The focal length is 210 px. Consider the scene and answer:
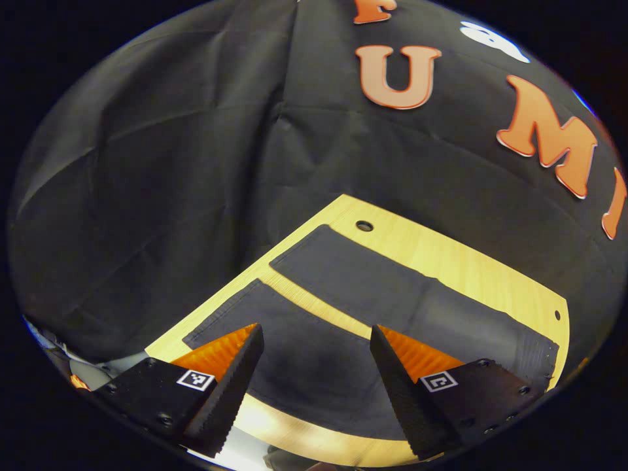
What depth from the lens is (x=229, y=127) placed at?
23.96 inches

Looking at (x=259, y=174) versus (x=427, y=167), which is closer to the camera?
(x=427, y=167)

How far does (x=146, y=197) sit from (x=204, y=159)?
9.98 inches

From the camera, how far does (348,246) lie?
534mm

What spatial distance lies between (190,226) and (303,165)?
1.714 feet

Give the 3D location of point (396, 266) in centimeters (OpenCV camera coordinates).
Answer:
(20.5, 8.7, 48.5)

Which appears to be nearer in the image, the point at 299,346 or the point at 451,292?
the point at 299,346

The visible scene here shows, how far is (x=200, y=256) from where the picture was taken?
81.3cm

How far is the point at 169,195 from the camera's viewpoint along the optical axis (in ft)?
1.921

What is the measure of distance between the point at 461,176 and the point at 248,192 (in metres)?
0.801

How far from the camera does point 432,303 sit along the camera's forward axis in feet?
1.282

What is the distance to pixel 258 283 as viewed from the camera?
409 mm

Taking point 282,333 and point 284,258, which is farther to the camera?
point 284,258

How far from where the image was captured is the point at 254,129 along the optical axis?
672 mm

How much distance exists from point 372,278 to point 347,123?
0.558 m

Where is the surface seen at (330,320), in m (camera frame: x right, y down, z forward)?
(0.029, 0.178, 0.358)

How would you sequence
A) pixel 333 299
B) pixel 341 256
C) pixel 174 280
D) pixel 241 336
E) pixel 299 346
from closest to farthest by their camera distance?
pixel 241 336
pixel 299 346
pixel 333 299
pixel 341 256
pixel 174 280

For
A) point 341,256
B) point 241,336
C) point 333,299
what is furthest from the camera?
point 341,256

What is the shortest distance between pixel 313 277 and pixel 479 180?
1.875ft

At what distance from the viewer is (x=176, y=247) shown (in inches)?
27.35

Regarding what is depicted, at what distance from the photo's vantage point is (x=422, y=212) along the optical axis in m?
0.650

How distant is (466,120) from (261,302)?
2.379 feet

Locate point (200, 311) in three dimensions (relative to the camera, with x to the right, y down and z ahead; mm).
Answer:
(-221, 166, 339)
